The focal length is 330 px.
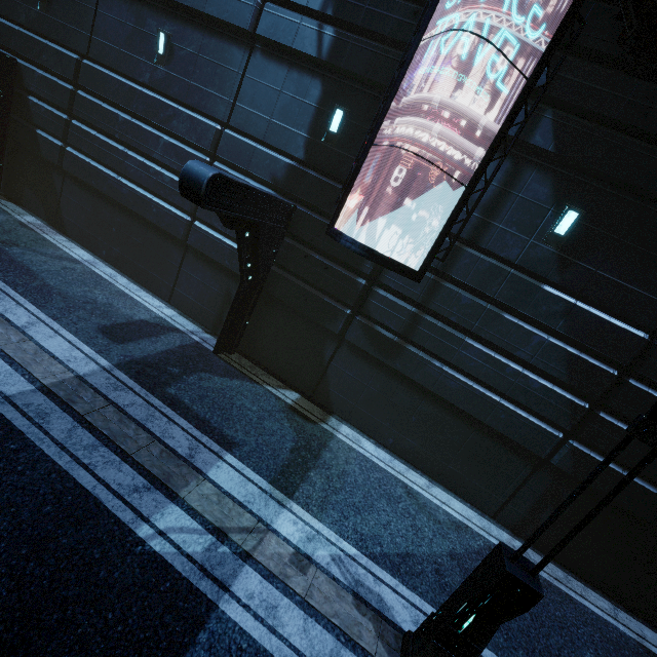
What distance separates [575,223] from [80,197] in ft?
50.7

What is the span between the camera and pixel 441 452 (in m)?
9.11

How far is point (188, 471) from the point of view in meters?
6.05

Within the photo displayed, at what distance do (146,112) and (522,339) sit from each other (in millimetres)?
12660

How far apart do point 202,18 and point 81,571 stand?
13.0 metres

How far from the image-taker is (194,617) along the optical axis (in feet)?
14.0

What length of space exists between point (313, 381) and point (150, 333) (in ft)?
16.2

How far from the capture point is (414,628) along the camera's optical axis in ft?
17.8

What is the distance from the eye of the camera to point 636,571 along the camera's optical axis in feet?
26.2

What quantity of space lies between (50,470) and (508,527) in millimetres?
10365

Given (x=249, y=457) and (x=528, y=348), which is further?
(x=528, y=348)

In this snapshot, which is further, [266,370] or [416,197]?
[266,370]

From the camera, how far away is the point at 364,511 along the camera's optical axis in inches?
282

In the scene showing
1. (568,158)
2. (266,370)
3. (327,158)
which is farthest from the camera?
(266,370)

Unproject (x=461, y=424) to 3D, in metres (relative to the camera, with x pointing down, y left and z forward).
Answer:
(2.57, -3.57, 8.81)

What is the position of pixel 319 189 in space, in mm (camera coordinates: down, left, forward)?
(-3735, 234, 8820)

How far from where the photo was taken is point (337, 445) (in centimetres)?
879

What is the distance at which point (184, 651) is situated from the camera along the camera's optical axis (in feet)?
12.9

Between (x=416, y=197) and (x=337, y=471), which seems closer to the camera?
(x=337, y=471)

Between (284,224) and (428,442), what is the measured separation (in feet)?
23.8

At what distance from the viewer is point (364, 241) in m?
8.68

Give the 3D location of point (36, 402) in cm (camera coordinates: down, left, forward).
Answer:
(134, 526, 591)

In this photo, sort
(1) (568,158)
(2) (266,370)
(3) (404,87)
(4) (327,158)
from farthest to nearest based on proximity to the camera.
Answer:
(2) (266,370) > (4) (327,158) > (3) (404,87) > (1) (568,158)
